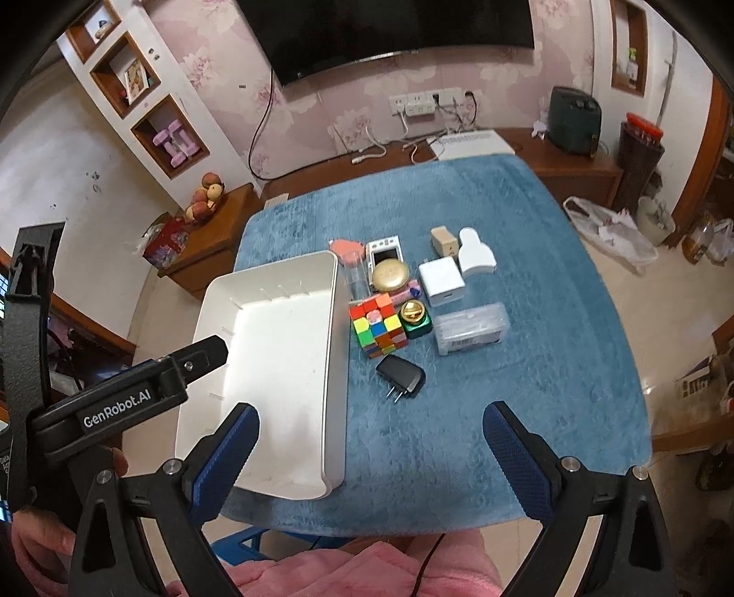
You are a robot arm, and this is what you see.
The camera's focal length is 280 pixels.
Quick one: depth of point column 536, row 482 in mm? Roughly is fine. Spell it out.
sixty-six millimetres
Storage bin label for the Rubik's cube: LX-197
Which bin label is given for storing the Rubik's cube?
The Rubik's cube goes in the bin labelled LX-197.
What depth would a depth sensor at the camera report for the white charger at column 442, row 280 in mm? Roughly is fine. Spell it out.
three hundred seventy-six millimetres
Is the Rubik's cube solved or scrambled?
Scrambled.
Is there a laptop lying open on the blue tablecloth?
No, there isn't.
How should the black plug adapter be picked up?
Grip it by its plastic body and avoid pressing on or bending the metal prongs.
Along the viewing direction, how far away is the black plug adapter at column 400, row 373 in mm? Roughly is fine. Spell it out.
three hundred forty-five millimetres
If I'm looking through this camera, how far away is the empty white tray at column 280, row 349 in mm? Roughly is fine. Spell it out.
four hundred twenty-nine millimetres
